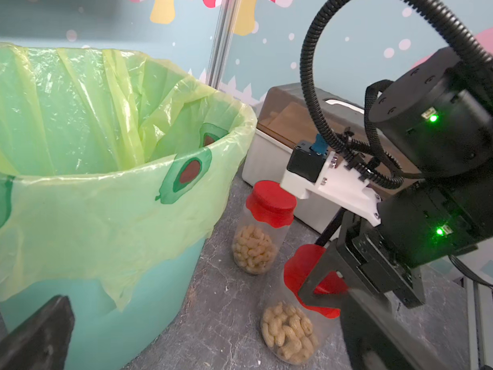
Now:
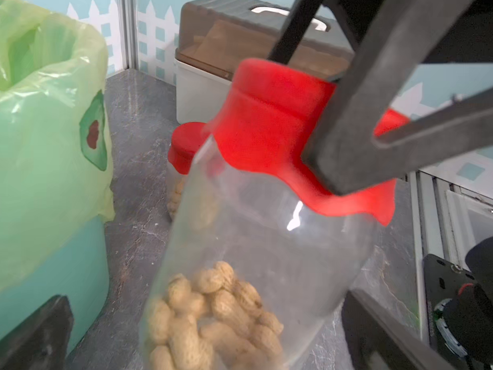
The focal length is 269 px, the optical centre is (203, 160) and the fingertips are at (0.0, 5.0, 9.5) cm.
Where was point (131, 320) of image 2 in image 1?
[196, 335]
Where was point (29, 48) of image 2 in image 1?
[189, 108]
